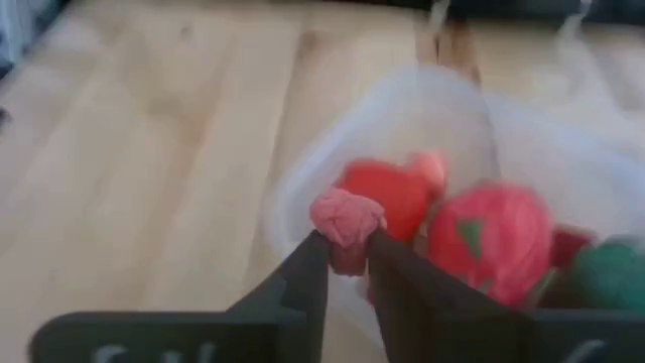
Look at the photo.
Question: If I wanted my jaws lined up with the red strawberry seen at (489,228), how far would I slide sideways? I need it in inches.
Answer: right 2.1

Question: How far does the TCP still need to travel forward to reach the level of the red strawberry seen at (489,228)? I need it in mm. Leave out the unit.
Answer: 15

